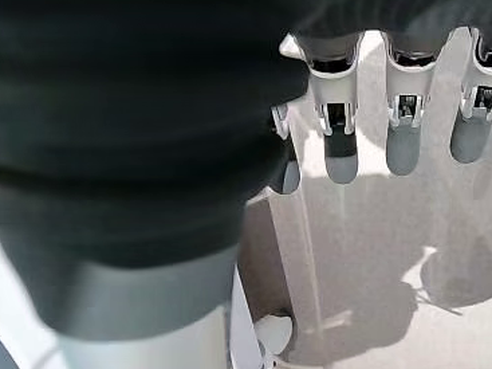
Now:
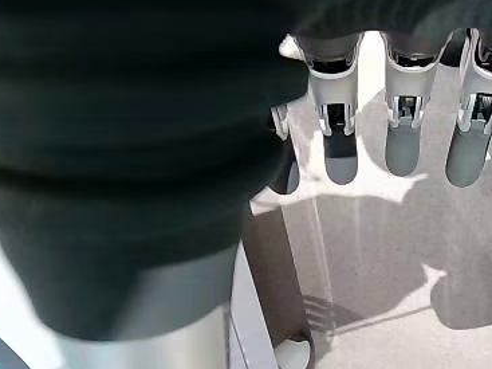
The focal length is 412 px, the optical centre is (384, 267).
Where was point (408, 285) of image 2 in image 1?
[394, 259]
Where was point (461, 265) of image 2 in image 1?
[448, 236]
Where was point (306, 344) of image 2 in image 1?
[288, 320]
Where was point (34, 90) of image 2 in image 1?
on the gripper
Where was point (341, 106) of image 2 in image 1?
on the gripper
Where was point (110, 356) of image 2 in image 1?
on the gripper
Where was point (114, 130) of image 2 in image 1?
on the gripper
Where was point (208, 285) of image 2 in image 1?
on the gripper
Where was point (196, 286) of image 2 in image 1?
on the gripper
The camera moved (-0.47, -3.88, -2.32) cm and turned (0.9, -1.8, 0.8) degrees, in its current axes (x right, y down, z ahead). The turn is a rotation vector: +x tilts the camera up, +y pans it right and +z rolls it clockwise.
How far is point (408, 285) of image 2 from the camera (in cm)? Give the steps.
Same point in image 1: (394, 259)
Lens distortion: small
With the camera's turn undone = (394, 259) rotated by (-0.9, 1.8, -0.8) degrees = (407, 265)
Parallax in y = 265 − 285 = -20 px
Pixels from centre = 265 − 267 = -2 px
Depth = (focal length × move down − pixels from centre × move ahead) / parallax = (412 × (-3.88) − (-2) × (-2.32)) / (-20) = (-1598.56 − 4.64) / (-20) = -1603.2 / (-20) = 80.2 cm
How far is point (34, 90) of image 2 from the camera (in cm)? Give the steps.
Same point in image 1: it moves with the camera, so can't triangulate
Depth ≈ 4.1 cm
